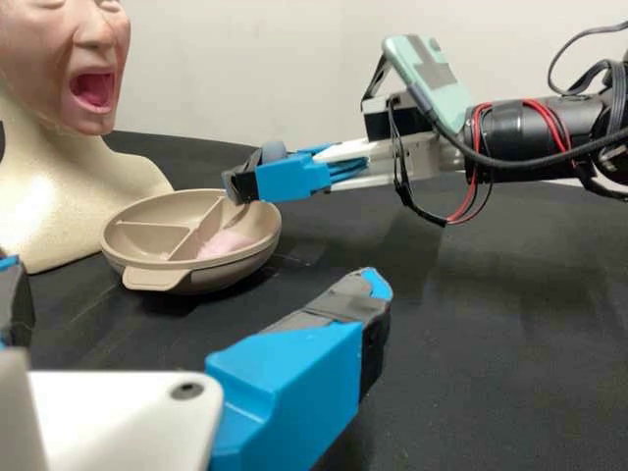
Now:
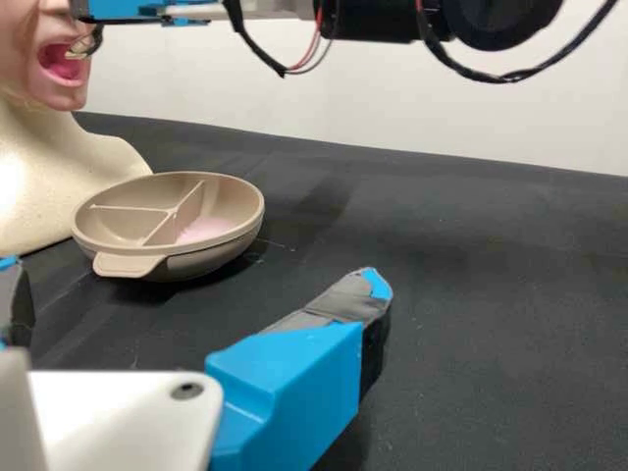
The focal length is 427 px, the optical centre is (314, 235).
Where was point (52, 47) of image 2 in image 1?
[84, 77]
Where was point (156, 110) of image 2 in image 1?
[174, 128]
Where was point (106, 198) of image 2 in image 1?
[132, 215]
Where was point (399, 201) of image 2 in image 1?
[410, 216]
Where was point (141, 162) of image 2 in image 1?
[164, 180]
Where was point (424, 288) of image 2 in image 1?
[435, 302]
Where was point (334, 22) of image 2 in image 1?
moved
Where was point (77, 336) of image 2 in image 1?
[107, 346]
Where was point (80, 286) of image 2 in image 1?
[109, 298]
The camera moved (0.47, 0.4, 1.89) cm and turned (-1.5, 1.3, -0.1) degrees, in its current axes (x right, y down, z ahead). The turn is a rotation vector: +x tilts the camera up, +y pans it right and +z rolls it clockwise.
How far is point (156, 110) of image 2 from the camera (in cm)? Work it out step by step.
Match in image 1: (174, 128)
Lens distortion: small
With the camera's turn undone = (174, 128) rotated by (1.5, -1.3, 0.1) degrees = (162, 115)
Shift in x = 162 - 156 = 6 px, too small to triangulate
Depth by eye ~ 80.4 cm
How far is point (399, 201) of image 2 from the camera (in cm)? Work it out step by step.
Match in image 1: (410, 216)
Lens distortion: small
With the camera's turn undone = (410, 216) rotated by (1.5, -1.3, 0.1) degrees = (400, 205)
Shift in y = 205 - 201 = 4 px, too small to triangulate
Depth by eye ~ 51.5 cm
